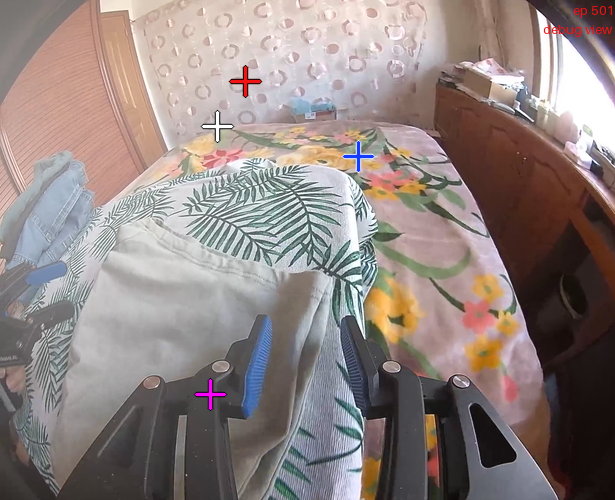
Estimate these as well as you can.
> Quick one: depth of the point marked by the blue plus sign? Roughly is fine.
0.8 metres
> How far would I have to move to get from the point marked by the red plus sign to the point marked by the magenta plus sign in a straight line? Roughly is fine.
2.0 metres
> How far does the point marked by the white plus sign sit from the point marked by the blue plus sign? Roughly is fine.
1.5 metres
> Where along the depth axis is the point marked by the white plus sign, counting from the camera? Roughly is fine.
1.7 metres
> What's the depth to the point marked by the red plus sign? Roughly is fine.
1.4 metres
